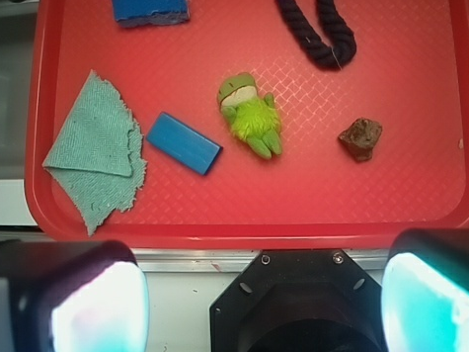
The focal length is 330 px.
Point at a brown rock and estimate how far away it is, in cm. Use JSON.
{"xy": [359, 138], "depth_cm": 29.8}
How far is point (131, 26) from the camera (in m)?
0.32
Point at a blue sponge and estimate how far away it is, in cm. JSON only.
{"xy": [151, 6], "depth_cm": 31.2}
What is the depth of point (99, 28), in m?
0.33
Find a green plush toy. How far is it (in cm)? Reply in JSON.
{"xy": [250, 114], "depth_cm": 28.1}
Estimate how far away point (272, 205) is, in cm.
30.9
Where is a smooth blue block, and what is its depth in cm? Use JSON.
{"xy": [184, 143], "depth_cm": 30.7}
